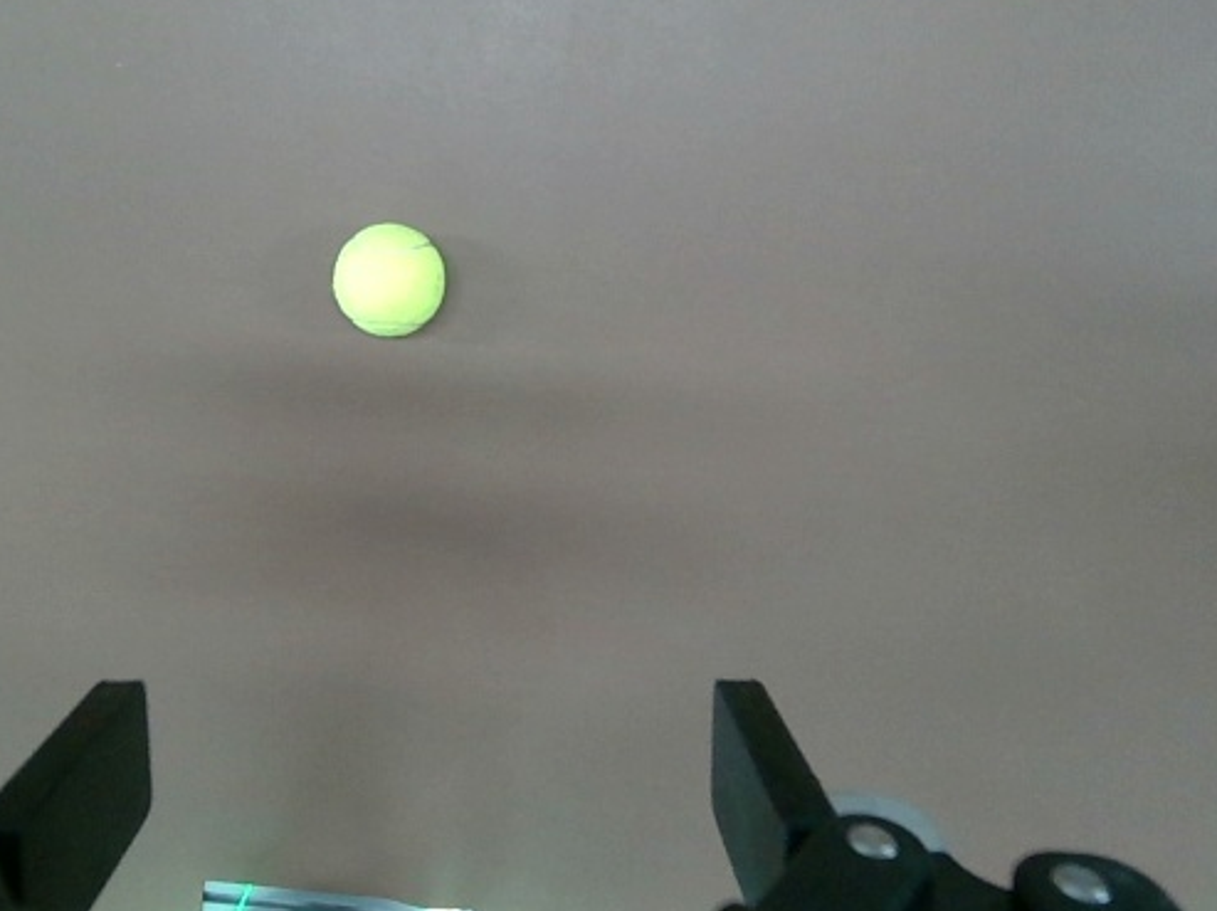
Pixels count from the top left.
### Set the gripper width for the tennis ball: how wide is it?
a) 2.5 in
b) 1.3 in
a) 2.5 in

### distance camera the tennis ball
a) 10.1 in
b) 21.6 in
b) 21.6 in

